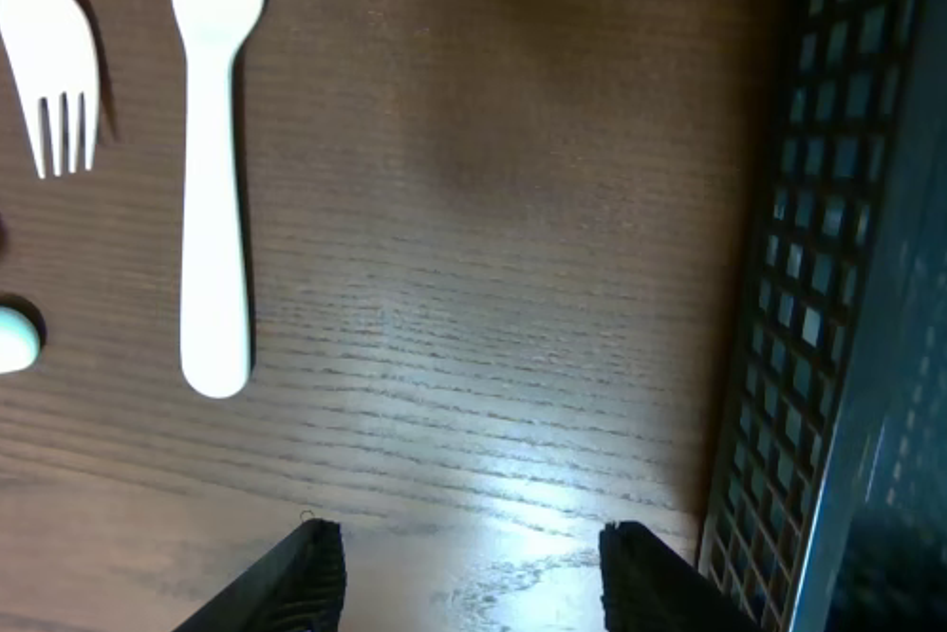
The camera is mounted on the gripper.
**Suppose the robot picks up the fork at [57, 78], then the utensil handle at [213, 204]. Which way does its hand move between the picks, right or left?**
Right.

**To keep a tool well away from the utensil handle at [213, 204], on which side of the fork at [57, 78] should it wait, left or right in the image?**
Left.

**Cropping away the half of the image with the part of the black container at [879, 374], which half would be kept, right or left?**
Left.

